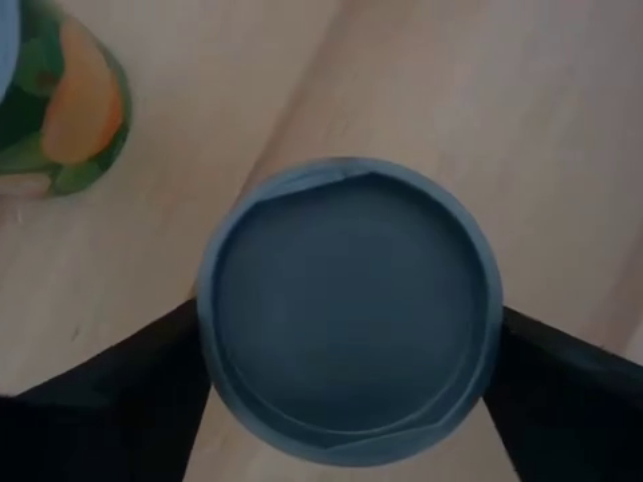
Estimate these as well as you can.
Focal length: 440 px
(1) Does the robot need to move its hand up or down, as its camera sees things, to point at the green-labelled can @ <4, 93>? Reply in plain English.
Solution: Going by the hand-eye camera, the hand must shift toward the green-labelled can @ <4, 93> up.
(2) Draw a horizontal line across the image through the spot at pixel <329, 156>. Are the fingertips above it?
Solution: No.
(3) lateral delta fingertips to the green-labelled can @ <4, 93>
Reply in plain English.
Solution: For the fingers to line up with the green-labelled can @ <4, 93>, the hand should shift 0.078m to the left.
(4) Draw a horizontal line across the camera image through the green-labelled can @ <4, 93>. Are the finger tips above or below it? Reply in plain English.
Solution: The finger tips appear below the green-labelled can @ <4, 93> in the camera image.
